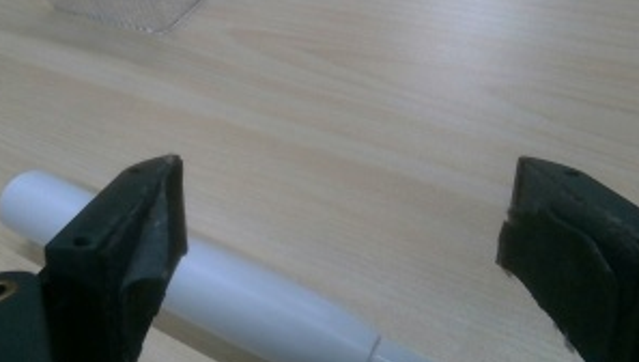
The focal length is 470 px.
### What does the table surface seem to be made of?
It seems to be made of light wood or a wood-look laminate.

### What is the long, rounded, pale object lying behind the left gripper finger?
It looks like a smooth white or pale grey tube that narrows at one end.

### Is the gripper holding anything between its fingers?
No, nothing is between them.

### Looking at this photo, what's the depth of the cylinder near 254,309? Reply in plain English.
From the look of it, the cylinder near 254,309 is 14.5 centimeters from the camera.

